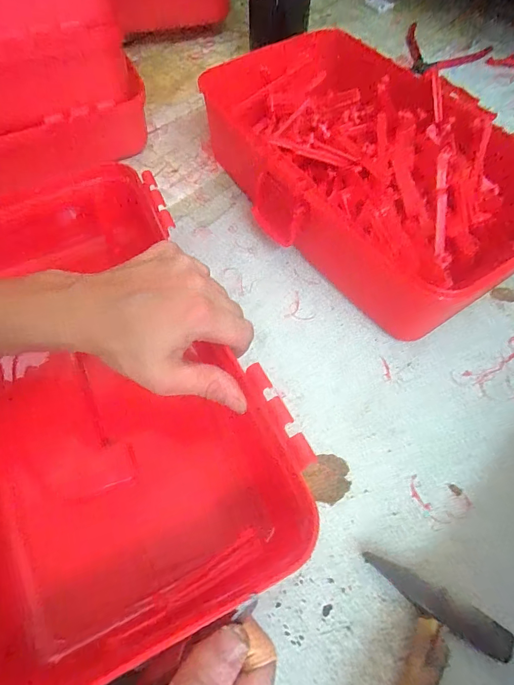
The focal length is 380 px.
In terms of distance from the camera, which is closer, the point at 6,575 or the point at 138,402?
the point at 6,575

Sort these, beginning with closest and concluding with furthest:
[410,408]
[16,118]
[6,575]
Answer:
1. [6,575]
2. [410,408]
3. [16,118]

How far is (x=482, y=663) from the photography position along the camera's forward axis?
0.234 m

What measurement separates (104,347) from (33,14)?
0.295 meters

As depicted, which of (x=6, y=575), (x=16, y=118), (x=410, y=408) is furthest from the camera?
(x=16, y=118)

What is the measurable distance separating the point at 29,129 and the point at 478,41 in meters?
0.641

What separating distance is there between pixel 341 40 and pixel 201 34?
0.836 ft

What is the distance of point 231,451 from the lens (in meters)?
0.345

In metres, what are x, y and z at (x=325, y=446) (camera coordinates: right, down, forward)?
(0.053, 0.081, 0.300)

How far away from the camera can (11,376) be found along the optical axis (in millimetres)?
301

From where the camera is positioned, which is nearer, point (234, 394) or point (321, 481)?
point (234, 394)

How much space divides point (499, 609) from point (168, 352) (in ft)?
0.883

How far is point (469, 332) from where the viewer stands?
34.6 centimetres

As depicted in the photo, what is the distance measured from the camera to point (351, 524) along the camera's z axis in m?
0.272

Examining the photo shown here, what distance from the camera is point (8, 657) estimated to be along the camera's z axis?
21.3cm

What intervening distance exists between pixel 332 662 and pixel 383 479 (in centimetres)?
11.8

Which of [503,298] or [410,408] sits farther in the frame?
[503,298]

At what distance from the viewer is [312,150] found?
35.3 centimetres

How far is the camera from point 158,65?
1.802 ft

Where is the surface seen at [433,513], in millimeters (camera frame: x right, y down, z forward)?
(128, 123, 277)

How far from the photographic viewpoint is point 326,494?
28.3 cm

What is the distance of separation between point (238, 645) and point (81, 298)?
0.203 meters

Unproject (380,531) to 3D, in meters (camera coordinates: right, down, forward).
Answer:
(0.087, 0.134, 0.271)
